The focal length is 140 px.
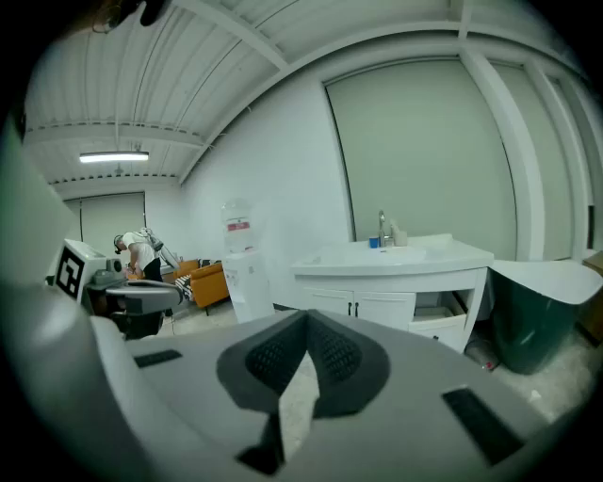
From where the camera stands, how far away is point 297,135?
124.3cm

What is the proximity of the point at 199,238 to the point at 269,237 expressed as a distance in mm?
2718

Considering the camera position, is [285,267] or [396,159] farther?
[285,267]

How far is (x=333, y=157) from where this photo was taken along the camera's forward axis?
1.097 m

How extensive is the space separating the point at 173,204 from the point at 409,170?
211.51 inches

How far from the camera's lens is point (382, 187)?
1.068 m

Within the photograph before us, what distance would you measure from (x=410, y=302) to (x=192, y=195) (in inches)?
179.73

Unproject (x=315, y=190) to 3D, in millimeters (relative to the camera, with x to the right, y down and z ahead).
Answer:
(109, -457, 1241)

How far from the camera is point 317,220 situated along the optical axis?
1275 mm

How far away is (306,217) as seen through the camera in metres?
1.333

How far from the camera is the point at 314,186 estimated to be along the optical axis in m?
1.239

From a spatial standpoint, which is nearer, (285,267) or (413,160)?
(413,160)

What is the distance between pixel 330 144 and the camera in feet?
3.560

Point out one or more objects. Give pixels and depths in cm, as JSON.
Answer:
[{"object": "vanity", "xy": [397, 264], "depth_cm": 55.7}]

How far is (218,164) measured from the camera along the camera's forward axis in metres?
2.181

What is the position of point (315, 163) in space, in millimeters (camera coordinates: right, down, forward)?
(110, -707, 1195)

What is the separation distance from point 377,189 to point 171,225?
501.1cm
